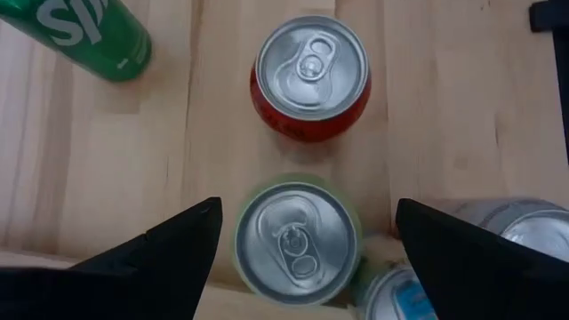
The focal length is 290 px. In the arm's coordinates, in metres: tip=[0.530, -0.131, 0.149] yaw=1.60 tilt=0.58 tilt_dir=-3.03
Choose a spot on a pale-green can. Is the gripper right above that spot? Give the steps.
Pale-green can: pixel (298, 239)
Where the gripper would land: (312, 216)
Error right in the image ≈ -0.006 m
Error up in the image ≈ -0.011 m
Image right, in the arm's axes = (cos(yaw), sin(yaw)) = (cos(1.60), sin(1.60)) = (-0.029, 1.000)
Image up, in the arm's axes = (-sin(yaw), cos(yaw)) = (-1.000, -0.029)
Move = error right × image right + error up × image up = -0.006 × (-0.029, 1.000) + (-0.011) × (-1.000, -0.029) = (0.011, -0.006) m
Goal = tip + move = (0.530, -0.131) + (0.011, -0.006) = (0.541, -0.137) m
Length of the move = √(0.011² + (-0.006)²) = 0.013 m
Lined up (within 0.02 m)? 0.013 < 0.02, so yes
